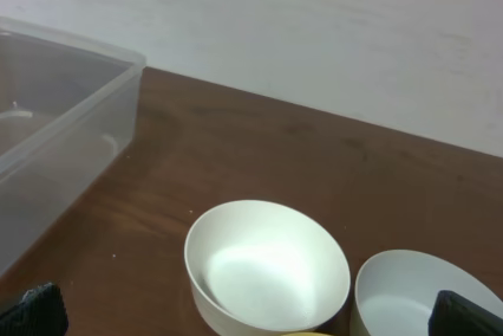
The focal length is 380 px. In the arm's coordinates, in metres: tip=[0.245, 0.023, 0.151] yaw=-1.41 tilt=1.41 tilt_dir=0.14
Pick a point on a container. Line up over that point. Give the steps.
Container: pixel (2, 96)
Spot straight below the gripper: below the picture
Gap right in the picture: about -0.258 m
Gap up in the picture: about 0.344 m
Picture right, in the arm's axes = (cos(yaw), sin(yaw)) = (cos(-1.41), sin(-1.41)) = (0.160, -0.987)
Picture up, in the arm's axes = (-sin(yaw), cos(yaw)) = (0.987, 0.160)
Move = gap right * picture right + gap up * picture up = -0.258 * (0.160, -0.987) + 0.344 * (0.987, 0.160) = (0.298, 0.310) m
Goal = tip + move = (0.245, 0.023) + (0.298, 0.310) = (0.543, 0.333) m
Distance to move = sqrt(0.298^2 + 0.310^2) = 0.430 m
Lined up before moving (within 0.02 m)? 0.430 >= 0.02, so no
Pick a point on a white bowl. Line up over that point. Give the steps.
White bowl: pixel (265, 258)
Spot straight below the gripper: below the picture
Gap right in the picture: about 0.039 m
Gap up in the picture: about 0.173 m
Picture right, in the arm's axes = (cos(yaw), sin(yaw)) = (cos(-1.41), sin(-1.41)) = (0.160, -0.987)
Picture up, in the arm's axes = (-sin(yaw), cos(yaw)) = (0.987, 0.160)
Move = gap right * picture right + gap up * picture up = 0.039 * (0.160, -0.987) + 0.173 * (0.987, 0.160) = (0.177, -0.011) m
Goal = tip + move = (0.245, 0.023) + (0.177, -0.011) = (0.422, 0.012) m
Distance to move = sqrt(0.177^2 + (-0.011)^2) = 0.177 m
Lined up before moving (within 0.02 m)? 0.177 >= 0.02, so no
